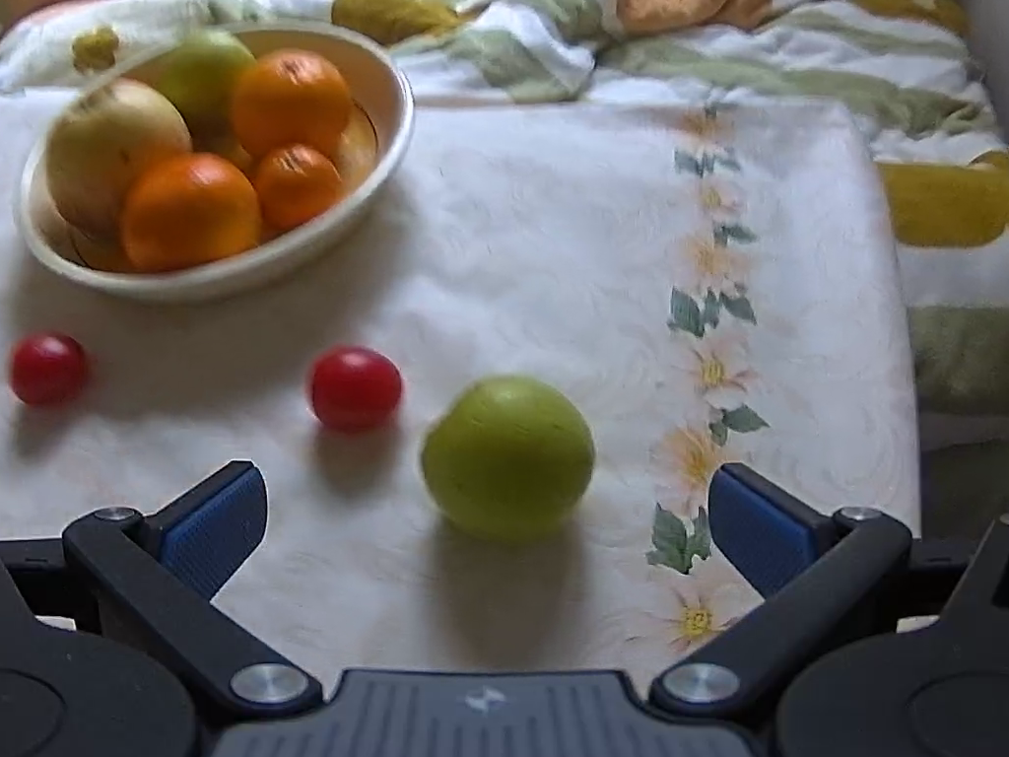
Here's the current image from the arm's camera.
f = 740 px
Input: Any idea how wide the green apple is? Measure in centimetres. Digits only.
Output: 4.7
